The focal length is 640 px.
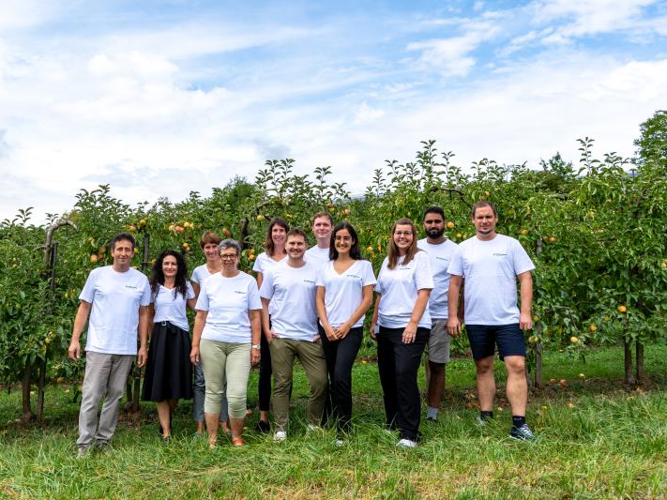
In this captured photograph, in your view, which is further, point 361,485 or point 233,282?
point 233,282

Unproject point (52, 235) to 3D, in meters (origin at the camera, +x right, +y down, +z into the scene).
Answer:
(-2.63, -0.13, 5.97)

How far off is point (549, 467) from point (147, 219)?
410cm

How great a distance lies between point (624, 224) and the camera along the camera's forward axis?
7046mm

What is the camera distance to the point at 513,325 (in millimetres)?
4500

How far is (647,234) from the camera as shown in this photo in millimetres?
6865

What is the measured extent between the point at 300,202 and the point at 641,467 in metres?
3.75

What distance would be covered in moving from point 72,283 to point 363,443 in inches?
127

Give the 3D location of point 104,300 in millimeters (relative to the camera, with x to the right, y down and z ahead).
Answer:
(-1654, 366, 4620)

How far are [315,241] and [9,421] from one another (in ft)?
12.7

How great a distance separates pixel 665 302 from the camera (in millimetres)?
7112

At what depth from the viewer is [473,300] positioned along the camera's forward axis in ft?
15.1

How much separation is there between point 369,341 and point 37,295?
3.39m

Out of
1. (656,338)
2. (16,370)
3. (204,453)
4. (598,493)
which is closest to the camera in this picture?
(598,493)

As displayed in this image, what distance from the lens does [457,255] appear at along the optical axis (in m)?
4.75

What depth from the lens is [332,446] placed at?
422 centimetres

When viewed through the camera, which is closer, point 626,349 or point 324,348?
point 324,348

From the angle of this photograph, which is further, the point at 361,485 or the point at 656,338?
the point at 656,338

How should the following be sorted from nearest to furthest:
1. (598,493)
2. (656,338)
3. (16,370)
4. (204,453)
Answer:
1. (598,493)
2. (204,453)
3. (16,370)
4. (656,338)

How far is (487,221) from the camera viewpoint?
4615 mm

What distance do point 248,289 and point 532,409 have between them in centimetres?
261

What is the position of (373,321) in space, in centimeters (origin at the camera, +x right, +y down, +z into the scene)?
(29, 52, 467)

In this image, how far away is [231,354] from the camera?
456 centimetres
